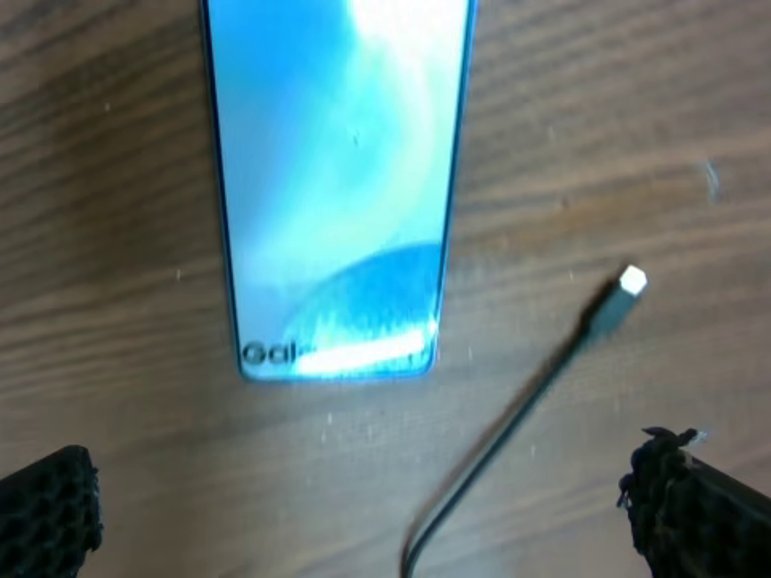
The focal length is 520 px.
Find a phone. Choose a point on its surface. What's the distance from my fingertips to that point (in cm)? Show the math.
Where the fingertips would meet: pixel (343, 474), depth ~ 9.5 cm
Phone: pixel (338, 73), depth ~ 15.1 cm
Forward = object depth - fingertip depth = 15.1 - 9.5 = 5.6 cm
Right of the fingertips ~ -0.2 cm
Down from the fingertips ~ -9.6 cm
Total distance = sqrt(forward**2 + right**2 + down**2) = sqrt(5.6**2 + (-0.2)**2 + (-9.6)**2) = 11.1 cm
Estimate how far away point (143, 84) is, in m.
0.155
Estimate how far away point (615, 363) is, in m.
0.222
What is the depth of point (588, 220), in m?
0.189
